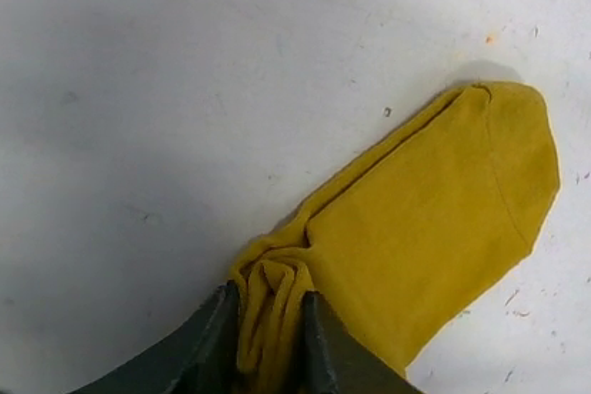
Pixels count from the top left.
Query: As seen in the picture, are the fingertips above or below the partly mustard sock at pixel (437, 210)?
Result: Below
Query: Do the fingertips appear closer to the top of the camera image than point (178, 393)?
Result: Yes
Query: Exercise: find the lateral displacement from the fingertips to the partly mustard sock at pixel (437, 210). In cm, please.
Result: Right: 5.2cm
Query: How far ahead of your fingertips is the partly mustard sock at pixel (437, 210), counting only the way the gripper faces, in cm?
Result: 4.3cm
